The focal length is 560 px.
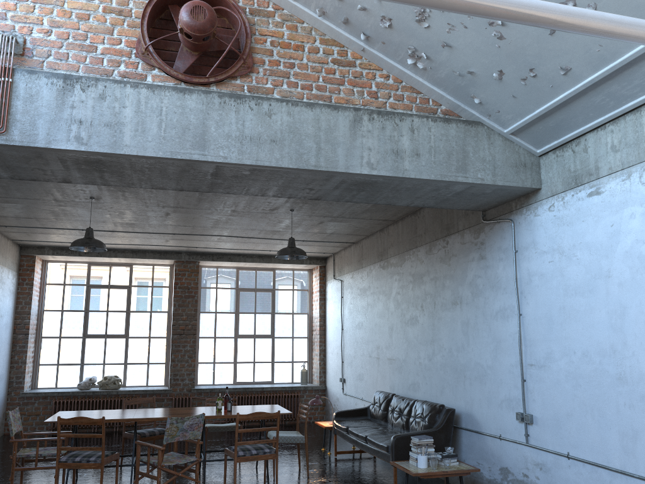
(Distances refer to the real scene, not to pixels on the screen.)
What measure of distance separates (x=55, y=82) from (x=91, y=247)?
3.90 metres

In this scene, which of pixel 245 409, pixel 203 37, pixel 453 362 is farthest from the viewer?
pixel 245 409

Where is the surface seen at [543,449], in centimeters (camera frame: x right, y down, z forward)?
(222, 207, 560)

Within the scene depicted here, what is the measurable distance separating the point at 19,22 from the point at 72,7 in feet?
1.51

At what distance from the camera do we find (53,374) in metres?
12.5

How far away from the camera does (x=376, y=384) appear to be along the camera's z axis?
10137 millimetres

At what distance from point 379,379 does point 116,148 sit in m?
6.78

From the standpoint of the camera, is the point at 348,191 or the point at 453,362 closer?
the point at 348,191

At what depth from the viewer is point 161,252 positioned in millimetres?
12730

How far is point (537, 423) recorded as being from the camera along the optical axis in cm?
574

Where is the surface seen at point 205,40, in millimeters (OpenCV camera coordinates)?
(-1121, -1937, 5360)

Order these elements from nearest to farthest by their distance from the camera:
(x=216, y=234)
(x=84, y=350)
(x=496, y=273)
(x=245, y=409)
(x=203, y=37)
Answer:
1. (x=203, y=37)
2. (x=496, y=273)
3. (x=245, y=409)
4. (x=216, y=234)
5. (x=84, y=350)

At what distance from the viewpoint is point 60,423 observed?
6.56m

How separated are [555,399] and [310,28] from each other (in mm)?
4390

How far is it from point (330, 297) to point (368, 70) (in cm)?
820

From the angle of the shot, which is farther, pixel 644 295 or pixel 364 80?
pixel 364 80

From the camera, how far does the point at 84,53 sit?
4.92 metres

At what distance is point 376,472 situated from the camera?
26.4 feet

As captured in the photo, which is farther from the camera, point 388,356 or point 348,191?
point 388,356

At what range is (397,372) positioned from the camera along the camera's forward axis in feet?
30.4

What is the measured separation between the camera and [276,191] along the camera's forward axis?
596 cm

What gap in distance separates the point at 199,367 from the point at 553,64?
10.9m

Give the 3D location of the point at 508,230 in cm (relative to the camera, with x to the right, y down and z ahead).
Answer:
(213, -13, 640)
